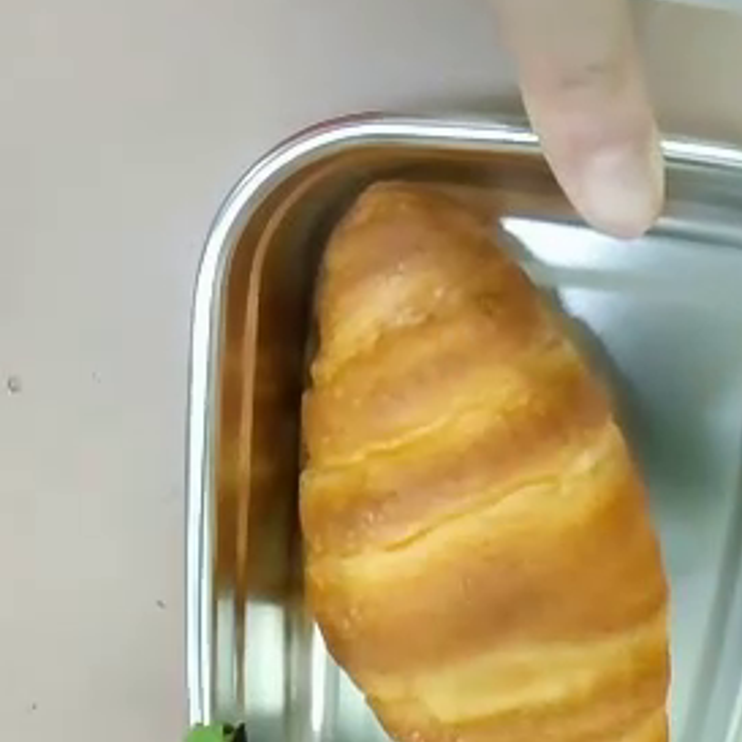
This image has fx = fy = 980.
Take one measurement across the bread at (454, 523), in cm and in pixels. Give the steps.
Real size ≈ 6.4 cm
Endpoints: (300, 530), (647, 515)
Apparent size = √((647 - 300)² + (530 - 515)²) = 347 px
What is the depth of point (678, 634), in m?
0.22
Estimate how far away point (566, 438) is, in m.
0.17
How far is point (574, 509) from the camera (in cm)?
16.5
